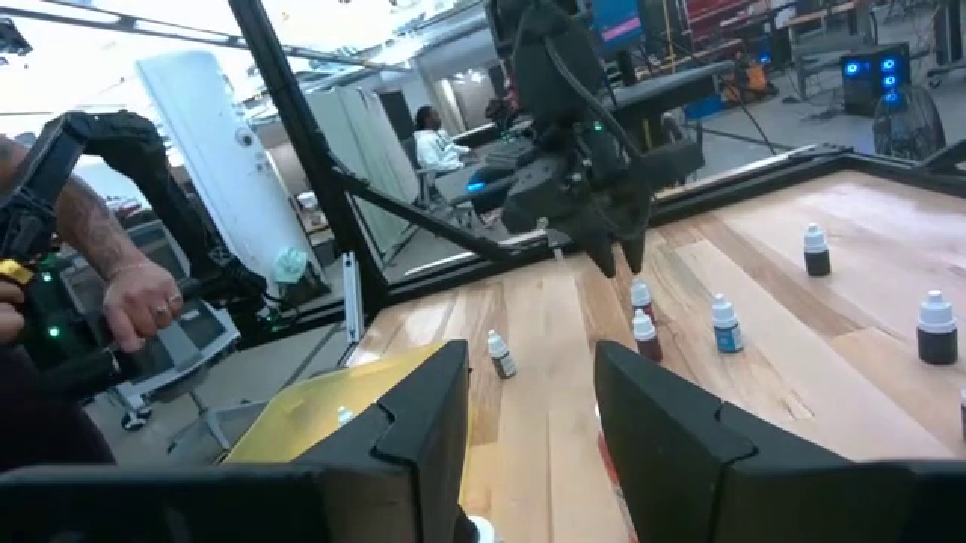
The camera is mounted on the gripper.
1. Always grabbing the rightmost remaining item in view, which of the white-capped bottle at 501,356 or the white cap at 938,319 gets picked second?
the white-capped bottle
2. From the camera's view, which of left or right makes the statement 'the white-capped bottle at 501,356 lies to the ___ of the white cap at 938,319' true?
left
